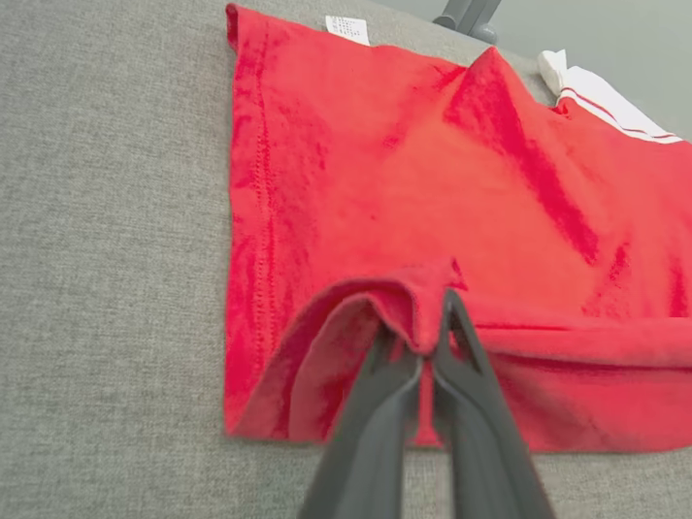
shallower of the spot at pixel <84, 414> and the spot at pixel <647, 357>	The spot at pixel <84, 414>
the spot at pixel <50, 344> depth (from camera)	16.4 centimetres
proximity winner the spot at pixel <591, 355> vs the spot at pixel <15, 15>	The spot at pixel <591, 355>
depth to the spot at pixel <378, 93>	27.1 centimetres
